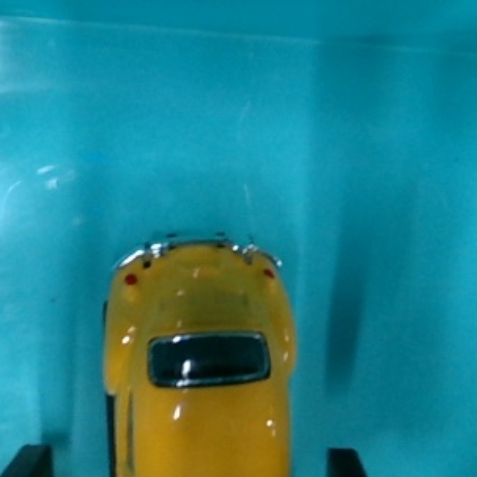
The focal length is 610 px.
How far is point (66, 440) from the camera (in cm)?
16.2
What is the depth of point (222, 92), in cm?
15.1
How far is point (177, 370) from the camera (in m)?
0.126
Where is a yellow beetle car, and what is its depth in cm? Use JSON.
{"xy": [200, 343], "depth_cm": 12.7}
